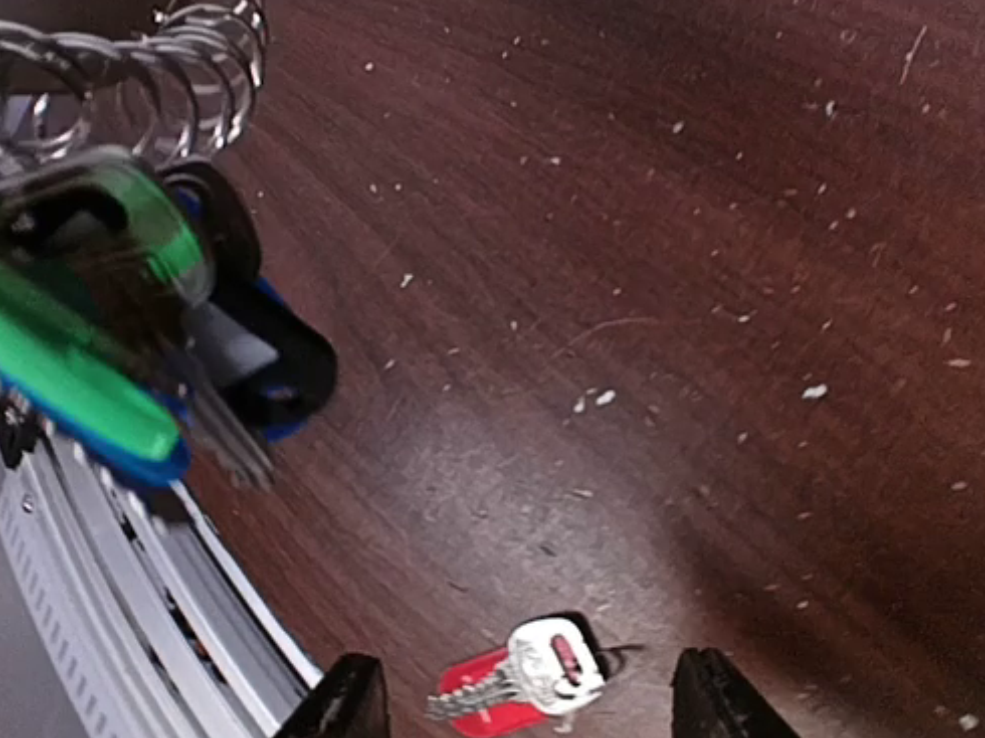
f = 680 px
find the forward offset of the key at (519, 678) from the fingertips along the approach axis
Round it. 5 cm
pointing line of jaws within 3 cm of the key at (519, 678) No
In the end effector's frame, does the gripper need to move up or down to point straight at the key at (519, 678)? Down
